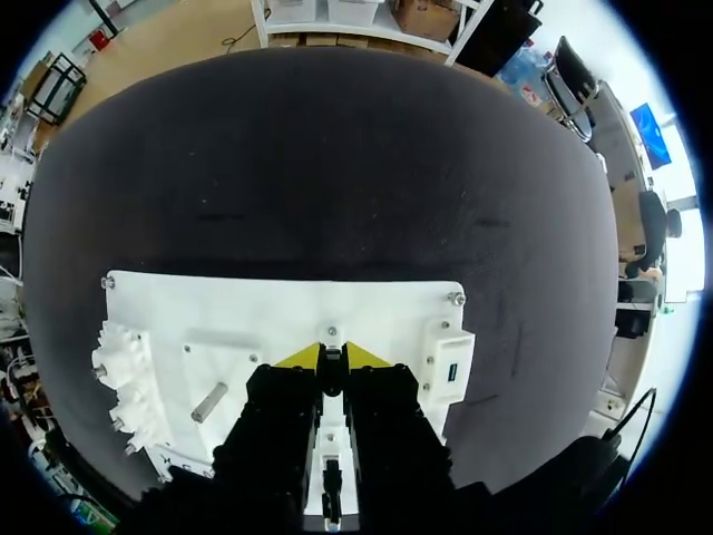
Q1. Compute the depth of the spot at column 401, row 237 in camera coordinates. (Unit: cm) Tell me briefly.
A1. It's about 16.0 cm away.

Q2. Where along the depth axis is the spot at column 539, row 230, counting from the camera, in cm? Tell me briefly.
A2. Depth: 17.5 cm.

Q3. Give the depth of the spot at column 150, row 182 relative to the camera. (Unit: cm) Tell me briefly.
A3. Maybe 14.0 cm.

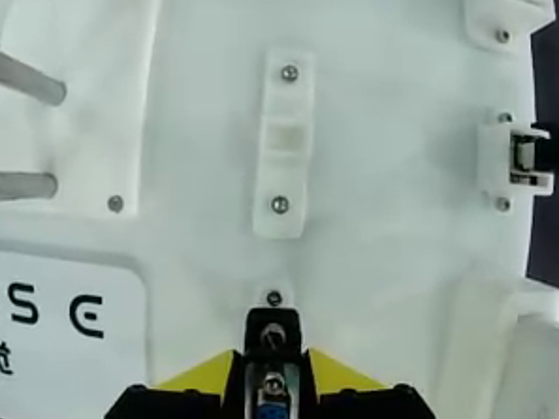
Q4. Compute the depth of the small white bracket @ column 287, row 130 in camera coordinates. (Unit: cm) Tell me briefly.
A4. It's about 11.8 cm away.

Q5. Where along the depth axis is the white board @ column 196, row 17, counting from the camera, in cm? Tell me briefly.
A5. Depth: 12.0 cm.

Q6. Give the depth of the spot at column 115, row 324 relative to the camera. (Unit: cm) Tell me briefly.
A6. Maybe 12.2 cm.

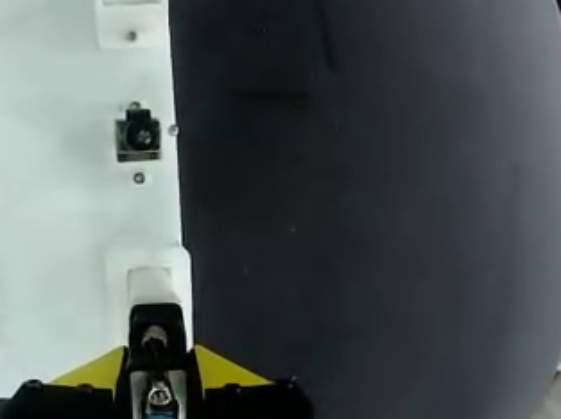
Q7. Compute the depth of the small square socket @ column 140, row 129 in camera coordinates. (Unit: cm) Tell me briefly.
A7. It's about 13.2 cm away.

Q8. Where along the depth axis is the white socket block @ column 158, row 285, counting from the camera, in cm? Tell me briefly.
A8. Depth: 12.7 cm.

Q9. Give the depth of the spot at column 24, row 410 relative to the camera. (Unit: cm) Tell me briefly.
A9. Maybe 5.9 cm.

